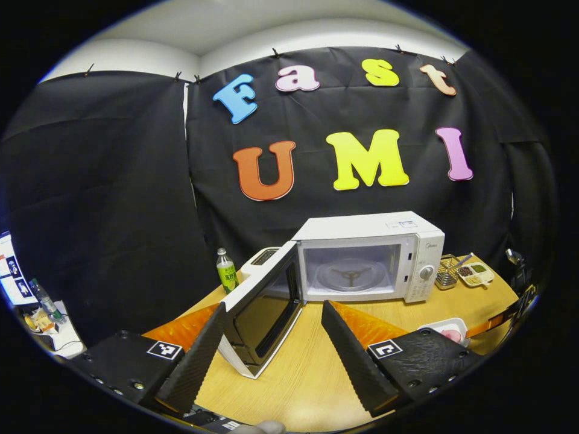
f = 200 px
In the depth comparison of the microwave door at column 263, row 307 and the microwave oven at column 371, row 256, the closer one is the microwave door.
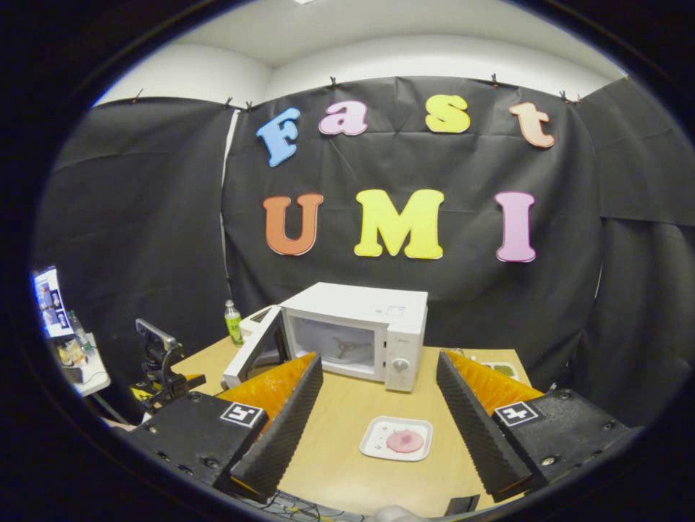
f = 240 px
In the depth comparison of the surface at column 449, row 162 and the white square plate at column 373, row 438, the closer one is the white square plate at column 373, row 438.
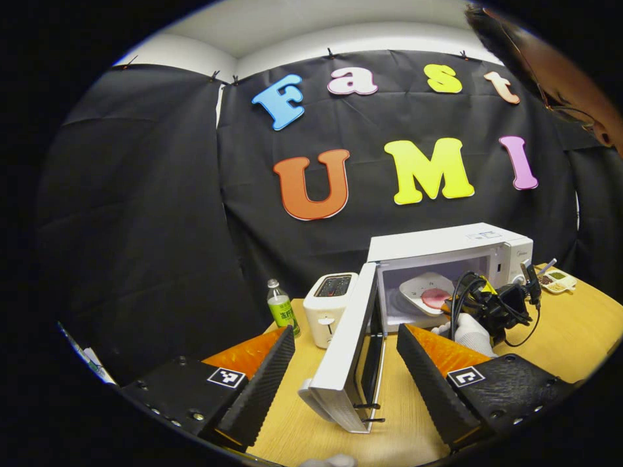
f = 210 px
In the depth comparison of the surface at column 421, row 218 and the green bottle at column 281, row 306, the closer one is the green bottle at column 281, row 306.
